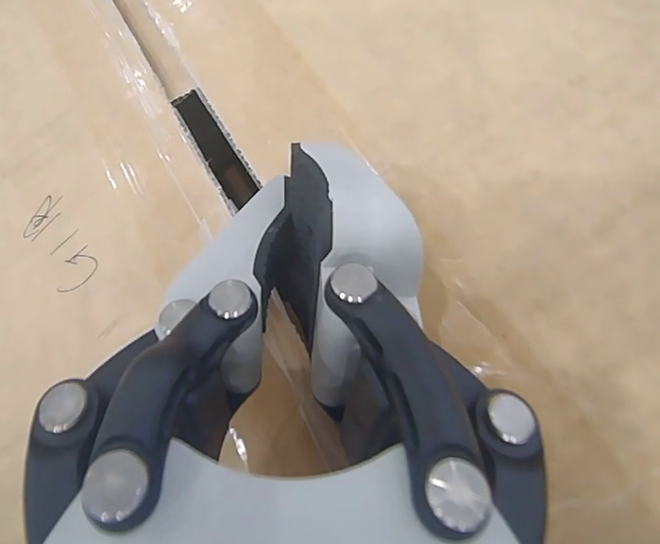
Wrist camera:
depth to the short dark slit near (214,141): 12.6 centimetres.
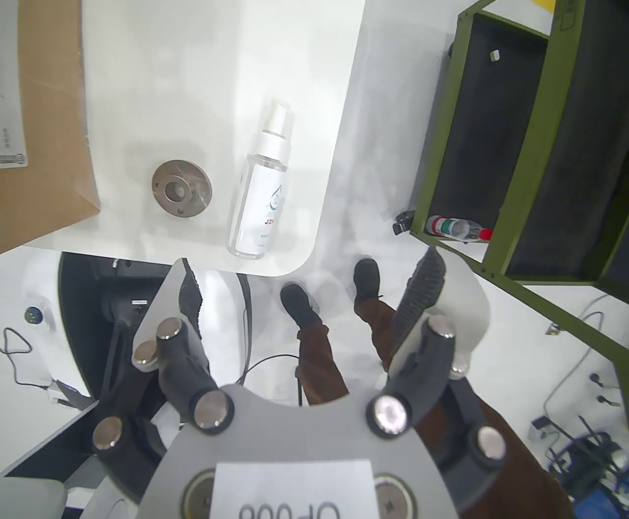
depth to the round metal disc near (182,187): 22.3 centimetres.
